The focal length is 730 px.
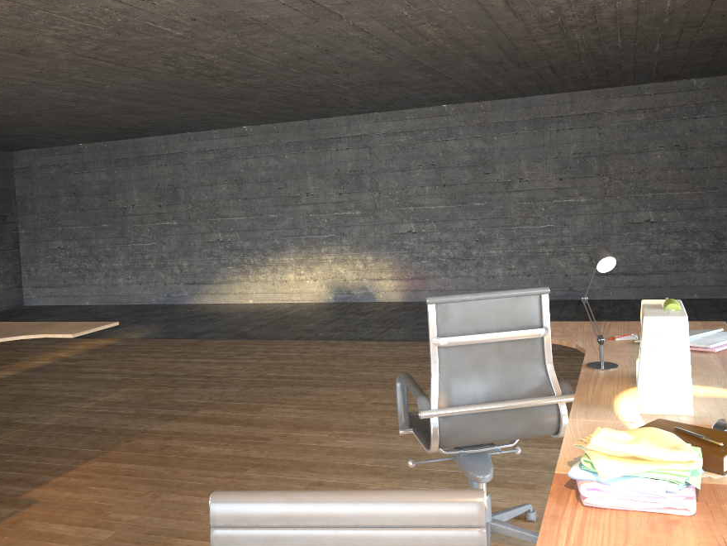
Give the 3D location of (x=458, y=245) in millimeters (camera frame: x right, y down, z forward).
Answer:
(1264, -370, 9669)

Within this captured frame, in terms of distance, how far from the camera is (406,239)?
9902 mm

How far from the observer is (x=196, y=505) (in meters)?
3.46

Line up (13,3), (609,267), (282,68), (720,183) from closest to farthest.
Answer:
(609,267), (13,3), (282,68), (720,183)

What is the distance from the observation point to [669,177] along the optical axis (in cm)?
869

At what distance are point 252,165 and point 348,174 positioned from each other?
151cm

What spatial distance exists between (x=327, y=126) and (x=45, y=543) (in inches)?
302

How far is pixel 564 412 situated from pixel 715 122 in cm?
715

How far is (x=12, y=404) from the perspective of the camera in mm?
5486

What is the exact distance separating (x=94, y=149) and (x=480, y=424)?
1042 centimetres

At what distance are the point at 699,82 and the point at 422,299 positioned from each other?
14.2 feet

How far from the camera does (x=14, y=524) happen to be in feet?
11.1

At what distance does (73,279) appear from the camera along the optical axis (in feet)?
39.1

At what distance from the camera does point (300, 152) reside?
33.8ft

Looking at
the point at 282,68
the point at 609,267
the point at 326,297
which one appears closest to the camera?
the point at 609,267

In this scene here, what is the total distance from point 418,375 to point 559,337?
260cm

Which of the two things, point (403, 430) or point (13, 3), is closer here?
point (403, 430)

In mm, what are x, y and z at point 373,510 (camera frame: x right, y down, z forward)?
(17, 402, 1276)

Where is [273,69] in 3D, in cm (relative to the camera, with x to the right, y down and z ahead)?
(-78, -175, 617)

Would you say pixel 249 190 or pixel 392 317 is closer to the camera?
pixel 392 317

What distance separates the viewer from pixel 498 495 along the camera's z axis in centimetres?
336

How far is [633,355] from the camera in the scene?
8.75 feet

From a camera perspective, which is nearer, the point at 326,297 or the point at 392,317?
the point at 392,317
